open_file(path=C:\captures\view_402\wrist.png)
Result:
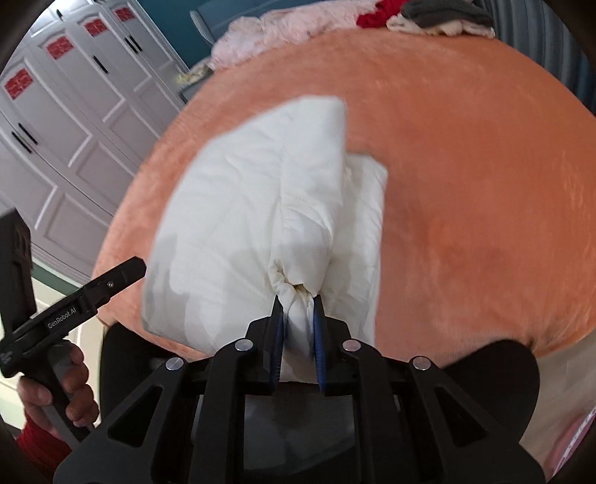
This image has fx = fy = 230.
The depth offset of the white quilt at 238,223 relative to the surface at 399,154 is -12 cm.
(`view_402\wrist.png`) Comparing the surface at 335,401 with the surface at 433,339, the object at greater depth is the surface at 335,401.
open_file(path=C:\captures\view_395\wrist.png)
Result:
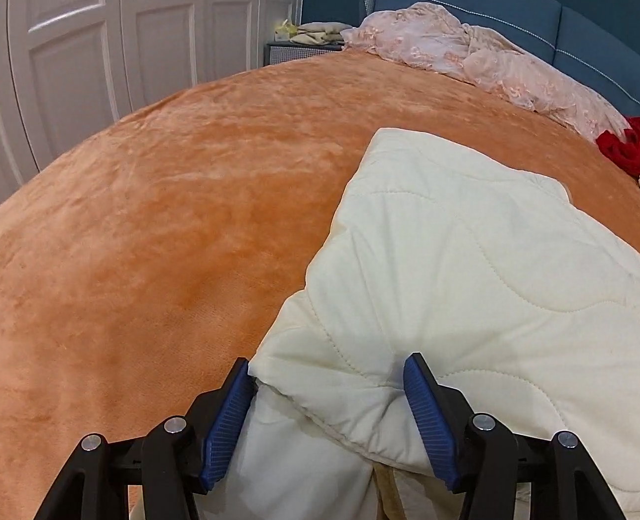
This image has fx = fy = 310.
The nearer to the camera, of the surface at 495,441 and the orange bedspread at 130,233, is the surface at 495,441.
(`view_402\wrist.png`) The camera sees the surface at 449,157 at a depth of 26 cm.
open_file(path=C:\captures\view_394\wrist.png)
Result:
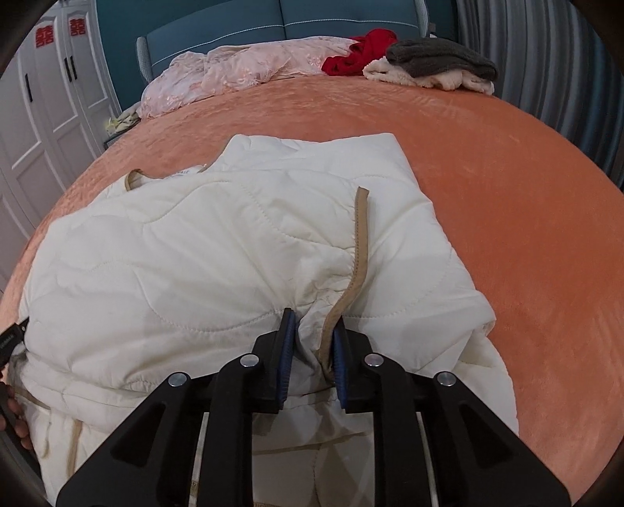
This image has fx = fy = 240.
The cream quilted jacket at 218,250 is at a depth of 12 cm.
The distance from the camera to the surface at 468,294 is 10 cm.
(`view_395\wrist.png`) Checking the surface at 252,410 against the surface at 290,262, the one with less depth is the surface at 252,410.
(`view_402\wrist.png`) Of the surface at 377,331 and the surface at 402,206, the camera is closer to the surface at 377,331.
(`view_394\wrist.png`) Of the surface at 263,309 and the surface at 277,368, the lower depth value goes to the surface at 277,368.
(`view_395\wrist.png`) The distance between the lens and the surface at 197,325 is 13 cm.
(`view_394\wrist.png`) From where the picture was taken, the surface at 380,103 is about 43 cm away.
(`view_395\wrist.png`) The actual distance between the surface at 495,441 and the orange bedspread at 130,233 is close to 21 cm.
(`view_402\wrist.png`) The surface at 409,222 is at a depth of 24 cm.
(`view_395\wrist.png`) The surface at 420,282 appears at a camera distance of 12 cm.
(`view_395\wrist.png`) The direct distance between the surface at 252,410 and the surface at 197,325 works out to 6 cm.
